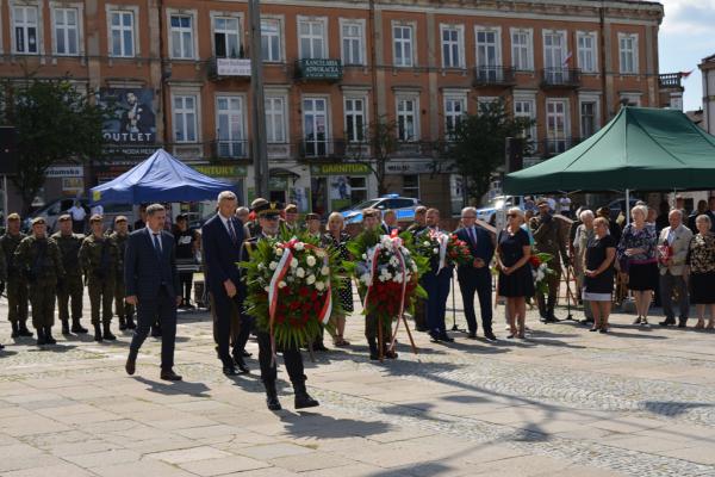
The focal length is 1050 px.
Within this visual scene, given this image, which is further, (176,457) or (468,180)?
(468,180)

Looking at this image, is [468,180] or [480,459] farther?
[468,180]

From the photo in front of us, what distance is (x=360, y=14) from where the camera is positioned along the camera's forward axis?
49.2 m

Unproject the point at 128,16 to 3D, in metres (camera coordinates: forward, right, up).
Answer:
(44.56, -9.75, 9.45)

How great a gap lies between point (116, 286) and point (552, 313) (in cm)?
694

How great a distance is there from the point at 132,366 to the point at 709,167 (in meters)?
11.1

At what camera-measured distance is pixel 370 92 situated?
163ft

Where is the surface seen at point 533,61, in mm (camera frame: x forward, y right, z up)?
(54062, 9067, 9128)

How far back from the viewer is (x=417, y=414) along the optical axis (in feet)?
30.1

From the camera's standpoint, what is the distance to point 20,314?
1633 cm

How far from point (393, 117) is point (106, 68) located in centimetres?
1374

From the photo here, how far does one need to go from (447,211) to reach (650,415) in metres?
42.5

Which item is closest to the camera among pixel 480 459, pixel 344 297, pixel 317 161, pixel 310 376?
pixel 480 459

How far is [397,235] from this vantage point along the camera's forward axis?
12875 millimetres

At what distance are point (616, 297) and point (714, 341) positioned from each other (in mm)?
4792

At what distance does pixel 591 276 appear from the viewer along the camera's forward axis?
1486cm

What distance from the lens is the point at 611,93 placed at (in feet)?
185

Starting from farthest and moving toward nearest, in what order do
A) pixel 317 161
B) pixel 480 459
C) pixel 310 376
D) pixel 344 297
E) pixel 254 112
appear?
pixel 317 161 > pixel 254 112 > pixel 344 297 > pixel 310 376 > pixel 480 459

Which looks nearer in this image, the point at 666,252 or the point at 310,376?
the point at 310,376

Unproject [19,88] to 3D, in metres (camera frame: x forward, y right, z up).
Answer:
(39.72, -12.80, 5.67)

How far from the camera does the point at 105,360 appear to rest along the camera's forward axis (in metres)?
13.4

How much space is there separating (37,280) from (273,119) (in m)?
32.6

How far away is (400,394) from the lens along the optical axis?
10.2 meters
